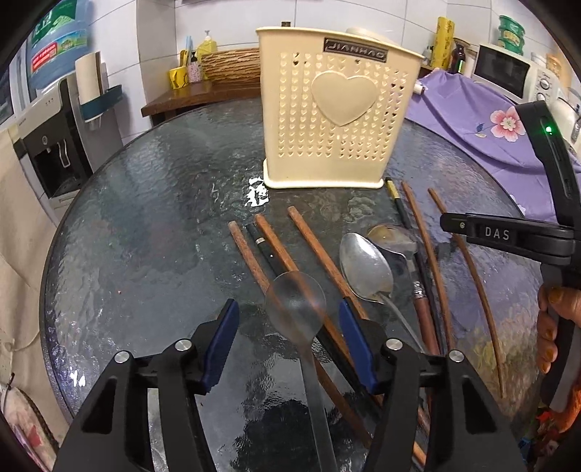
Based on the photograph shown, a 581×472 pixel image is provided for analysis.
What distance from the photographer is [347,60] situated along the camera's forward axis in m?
0.122

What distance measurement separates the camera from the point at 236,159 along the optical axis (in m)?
0.262

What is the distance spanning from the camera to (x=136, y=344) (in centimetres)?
11.5

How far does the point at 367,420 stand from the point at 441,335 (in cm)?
7.8

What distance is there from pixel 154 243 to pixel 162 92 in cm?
92.6

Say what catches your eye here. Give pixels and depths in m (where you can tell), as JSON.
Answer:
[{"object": "metal spoon", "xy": [365, 268], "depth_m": 0.149}, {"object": "clear plastic spoon", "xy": [296, 309]}]

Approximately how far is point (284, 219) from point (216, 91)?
0.661 meters

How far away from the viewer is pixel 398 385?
2.00 inches

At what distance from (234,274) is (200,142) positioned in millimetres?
250

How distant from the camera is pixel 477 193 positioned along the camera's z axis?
261 mm

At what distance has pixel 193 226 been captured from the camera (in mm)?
186

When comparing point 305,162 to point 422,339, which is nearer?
point 422,339

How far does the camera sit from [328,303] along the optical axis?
14.5 centimetres

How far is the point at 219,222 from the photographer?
0.189 m

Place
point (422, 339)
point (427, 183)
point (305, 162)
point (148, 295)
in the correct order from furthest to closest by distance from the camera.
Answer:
point (427, 183) → point (305, 162) → point (148, 295) → point (422, 339)

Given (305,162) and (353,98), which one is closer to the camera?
(353,98)

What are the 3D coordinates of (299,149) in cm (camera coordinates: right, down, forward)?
(0.8, -8.6, 19.0)

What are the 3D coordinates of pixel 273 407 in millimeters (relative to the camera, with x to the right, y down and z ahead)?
(-9, 92, 100)
